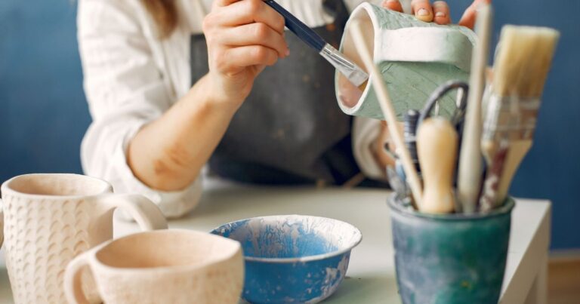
true width of the ribbed ceramic cup at 404,60:
8.4 centimetres
the bowl rim at 301,258 real-world length:
12.5 centimetres
the paintbrush at 388,112_width:
0.8 centimetres
max dimension of the ribbed ceramic cup at 404,60:
11.9 centimetres
the paintbrush at 388,112 compared to the ribbed ceramic cup at 404,60, nearer:
The paintbrush
the paintbrush handle at 473,118 z distance from camera:
75.9 centimetres
